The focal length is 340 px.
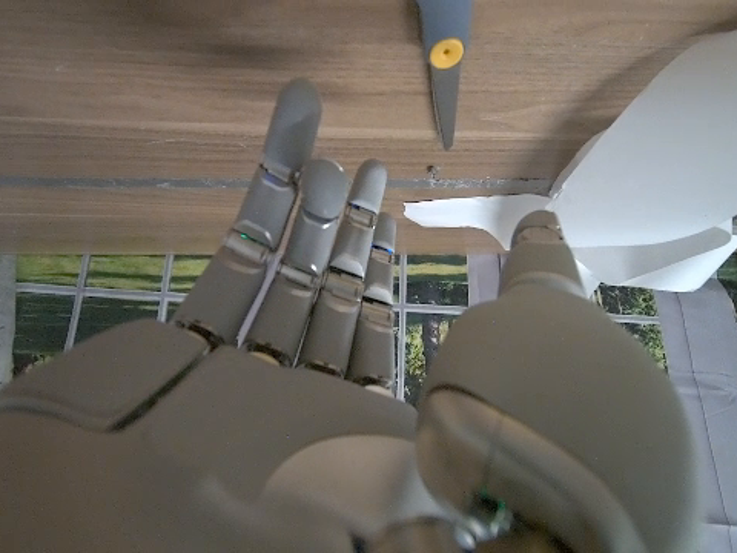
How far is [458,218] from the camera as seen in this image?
0.42 m

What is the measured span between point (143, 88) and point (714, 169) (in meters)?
0.32

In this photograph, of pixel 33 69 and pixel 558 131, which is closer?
pixel 33 69

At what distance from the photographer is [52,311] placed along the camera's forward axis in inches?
21.49

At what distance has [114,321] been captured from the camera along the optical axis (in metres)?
0.55

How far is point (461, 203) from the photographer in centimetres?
38.5

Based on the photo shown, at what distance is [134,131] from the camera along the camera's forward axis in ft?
0.82

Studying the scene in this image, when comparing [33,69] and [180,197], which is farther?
[180,197]

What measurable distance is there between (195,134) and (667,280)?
0.59m

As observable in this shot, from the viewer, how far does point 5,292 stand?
1.795ft

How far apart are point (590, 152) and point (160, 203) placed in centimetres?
39.6

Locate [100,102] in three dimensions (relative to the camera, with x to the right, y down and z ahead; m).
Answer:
(-0.169, -0.102, 0.221)

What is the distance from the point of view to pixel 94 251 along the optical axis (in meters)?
0.53

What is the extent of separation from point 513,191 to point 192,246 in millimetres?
450

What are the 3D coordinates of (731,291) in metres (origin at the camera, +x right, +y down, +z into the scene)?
(0.676, 0.026, 0.629)

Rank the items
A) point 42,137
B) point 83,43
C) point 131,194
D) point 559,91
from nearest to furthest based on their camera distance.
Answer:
point 83,43, point 559,91, point 42,137, point 131,194

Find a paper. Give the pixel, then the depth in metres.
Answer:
(671, 154), 0.190 metres

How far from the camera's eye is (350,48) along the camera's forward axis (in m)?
0.19
